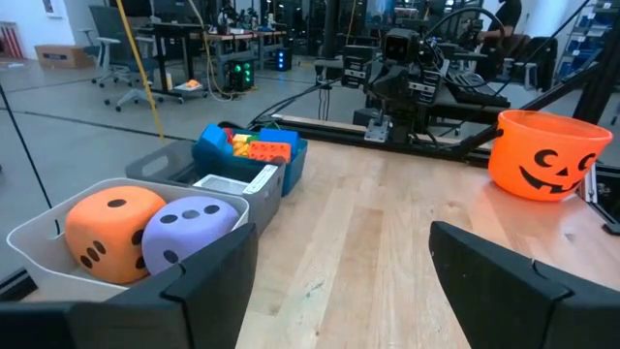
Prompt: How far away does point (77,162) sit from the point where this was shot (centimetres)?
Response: Depth: 243.6 cm.

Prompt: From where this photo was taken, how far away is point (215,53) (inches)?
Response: 185.1 in or so.

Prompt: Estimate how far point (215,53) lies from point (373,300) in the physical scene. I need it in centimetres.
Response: It comes to 502.9 cm.

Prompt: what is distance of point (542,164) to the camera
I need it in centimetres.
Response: Estimated at 53.1 cm.

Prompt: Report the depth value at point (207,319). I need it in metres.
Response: The camera is 0.068 m from point (207,319).

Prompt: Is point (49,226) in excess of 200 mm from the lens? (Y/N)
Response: Y

